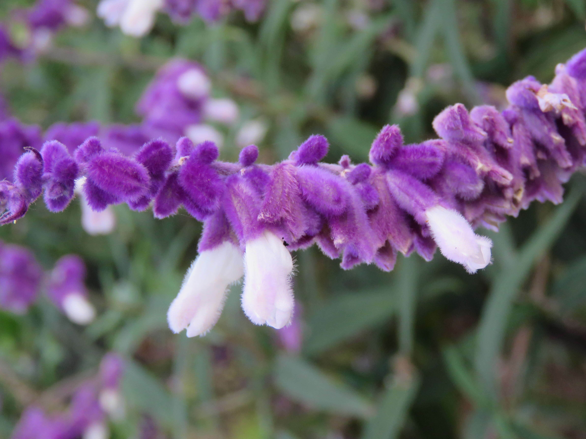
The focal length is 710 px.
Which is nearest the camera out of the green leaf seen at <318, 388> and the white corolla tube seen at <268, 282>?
Should be the white corolla tube.
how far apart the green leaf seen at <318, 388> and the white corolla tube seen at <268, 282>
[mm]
Estimated: 79 millimeters.
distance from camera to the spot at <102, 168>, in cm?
The camera is 9.3 centimeters from the spot at <102, 168>.
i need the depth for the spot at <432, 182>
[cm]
Roughly 9.7 centimeters from the viewpoint.
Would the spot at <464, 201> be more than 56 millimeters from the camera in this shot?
yes
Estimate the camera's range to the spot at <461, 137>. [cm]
9.5 centimeters or so.
